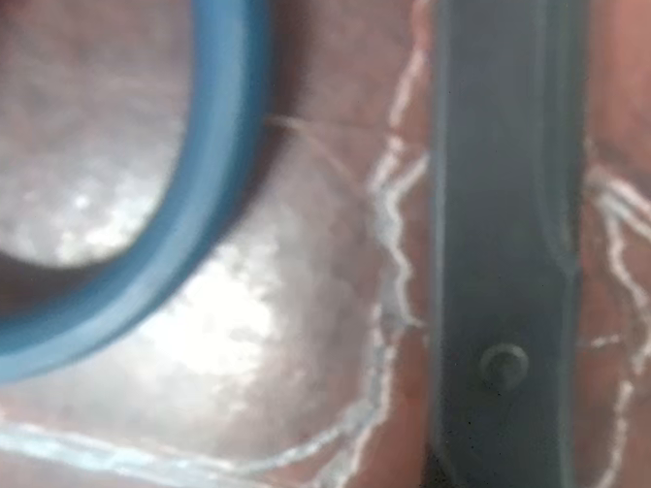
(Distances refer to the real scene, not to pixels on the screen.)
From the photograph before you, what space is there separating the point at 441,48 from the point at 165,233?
30 millimetres

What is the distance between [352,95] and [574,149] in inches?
0.86

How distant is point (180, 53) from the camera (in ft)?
0.226

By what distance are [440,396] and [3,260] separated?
4.7cm

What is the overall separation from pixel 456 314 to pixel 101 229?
37 mm

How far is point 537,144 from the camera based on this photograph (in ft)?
0.204

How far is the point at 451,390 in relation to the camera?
0.232 feet

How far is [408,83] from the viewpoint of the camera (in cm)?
6.5

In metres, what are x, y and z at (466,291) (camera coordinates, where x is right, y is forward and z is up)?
(0.015, 0.067, -0.005)

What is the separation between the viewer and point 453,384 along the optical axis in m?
0.070

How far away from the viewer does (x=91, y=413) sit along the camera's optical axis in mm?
82

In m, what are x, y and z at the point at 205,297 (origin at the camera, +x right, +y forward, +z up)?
(-0.012, 0.075, -0.006)

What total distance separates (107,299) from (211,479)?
2.7 cm

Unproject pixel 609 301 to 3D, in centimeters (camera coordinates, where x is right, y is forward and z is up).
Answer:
(3.1, 6.6, -0.5)

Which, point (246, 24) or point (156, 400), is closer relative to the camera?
point (246, 24)

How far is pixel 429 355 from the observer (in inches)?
2.84

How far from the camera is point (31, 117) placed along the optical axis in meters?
0.073

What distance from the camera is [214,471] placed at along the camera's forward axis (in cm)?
8.2
